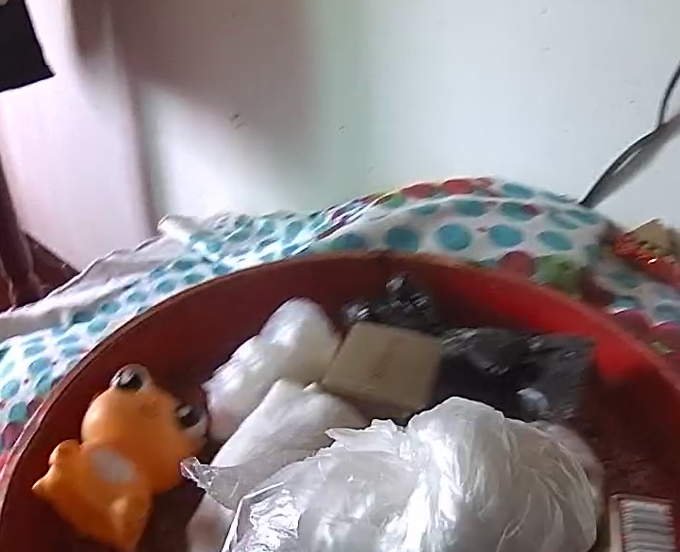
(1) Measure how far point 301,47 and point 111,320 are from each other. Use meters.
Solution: ~0.343 meters.
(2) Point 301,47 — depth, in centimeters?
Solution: ~60.0 centimeters.
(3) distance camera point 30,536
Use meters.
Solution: ~0.193 meters.
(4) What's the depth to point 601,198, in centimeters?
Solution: ~44.1 centimeters.
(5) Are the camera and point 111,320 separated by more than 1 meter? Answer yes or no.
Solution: No.
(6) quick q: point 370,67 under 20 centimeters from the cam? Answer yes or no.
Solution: No.
